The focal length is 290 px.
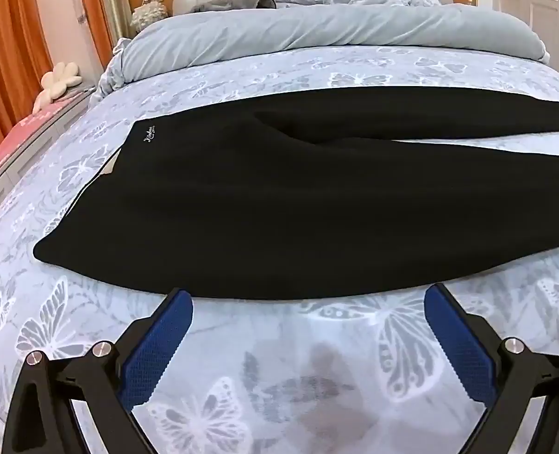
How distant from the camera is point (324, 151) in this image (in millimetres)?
287

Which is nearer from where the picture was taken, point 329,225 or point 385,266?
point 385,266

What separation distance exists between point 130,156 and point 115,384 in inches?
16.50

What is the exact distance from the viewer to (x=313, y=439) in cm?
13.1

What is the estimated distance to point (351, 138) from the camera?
307 millimetres

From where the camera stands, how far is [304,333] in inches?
7.20

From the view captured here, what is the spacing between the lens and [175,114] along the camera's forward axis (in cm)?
46.6

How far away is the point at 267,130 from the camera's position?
0.989 feet

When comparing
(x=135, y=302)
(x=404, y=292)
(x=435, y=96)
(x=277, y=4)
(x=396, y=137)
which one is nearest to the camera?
(x=404, y=292)

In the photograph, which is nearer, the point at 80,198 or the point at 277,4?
the point at 80,198

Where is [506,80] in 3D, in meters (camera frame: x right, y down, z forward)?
(0.536, -0.341, 0.451)

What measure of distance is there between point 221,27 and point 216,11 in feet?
1.178

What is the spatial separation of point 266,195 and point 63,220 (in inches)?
11.95

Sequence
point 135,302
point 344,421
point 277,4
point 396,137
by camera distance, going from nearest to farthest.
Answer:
point 344,421 → point 135,302 → point 396,137 → point 277,4

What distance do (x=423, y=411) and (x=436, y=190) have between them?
0.184 m

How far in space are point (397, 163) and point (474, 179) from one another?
0.276 ft

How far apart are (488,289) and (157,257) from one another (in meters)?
0.276

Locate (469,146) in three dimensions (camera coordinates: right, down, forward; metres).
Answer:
(0.225, -0.094, 0.275)

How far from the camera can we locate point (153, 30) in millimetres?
914

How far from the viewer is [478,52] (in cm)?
65.0

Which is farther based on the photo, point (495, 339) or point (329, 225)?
point (329, 225)

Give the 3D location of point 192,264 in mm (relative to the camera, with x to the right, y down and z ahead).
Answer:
(-73, 32, 231)

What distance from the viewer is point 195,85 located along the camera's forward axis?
26.46 inches
